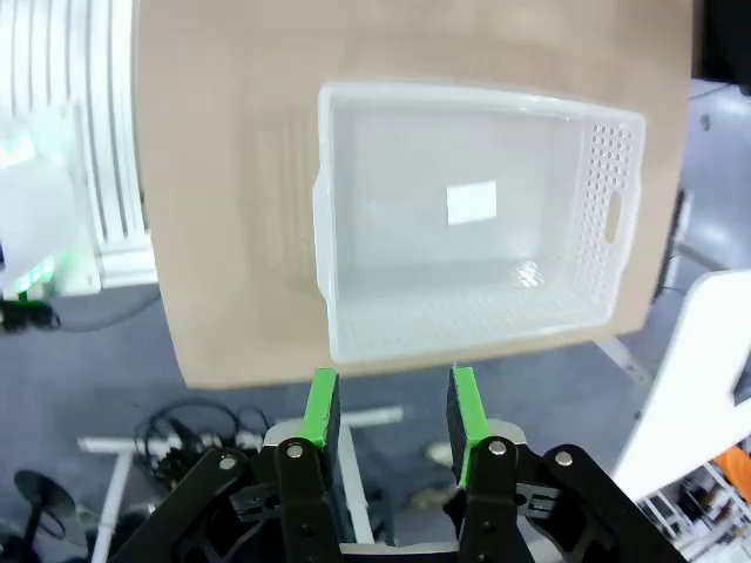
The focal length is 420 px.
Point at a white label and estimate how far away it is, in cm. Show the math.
Position in the image: (472, 201)
Opposite edges: (469, 183), (474, 220)
Size in the image = √((474 - 469)² + (220 - 183)²) = 37 px
Actual size ≈ 3.6 cm
Depth = focal length × actual size / size in the image = 420 × 3.6 / 37 = 40.9 cm
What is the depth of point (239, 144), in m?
0.32
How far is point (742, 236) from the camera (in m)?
1.64
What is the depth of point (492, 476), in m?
0.09
